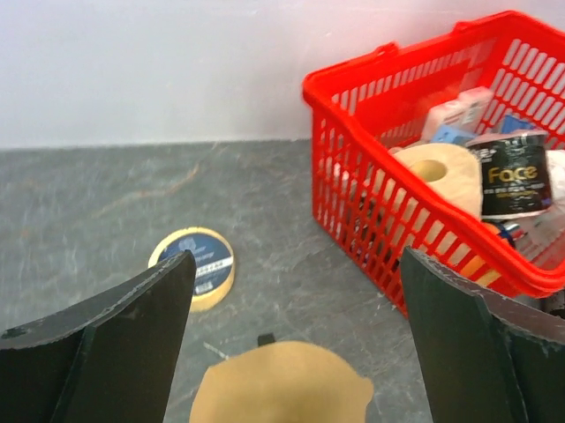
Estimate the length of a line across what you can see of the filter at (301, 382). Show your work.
Actual size ≈ 11.6 cm
Edges: (201, 382), (370, 382)
Size in the image = 370 - 201 = 169 px
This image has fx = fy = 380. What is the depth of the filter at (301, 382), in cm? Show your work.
Distance = focal length · actual size / size in the image = 380 · 11.6 / 169 = 26.1 cm
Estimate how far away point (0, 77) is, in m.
0.545
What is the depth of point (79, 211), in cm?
56.6
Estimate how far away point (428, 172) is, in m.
0.434
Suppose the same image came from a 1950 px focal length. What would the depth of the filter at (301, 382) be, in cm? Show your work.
Distance = focal length · actual size / size in the image = 1950 · 11.6 / 169 = 133.8 cm
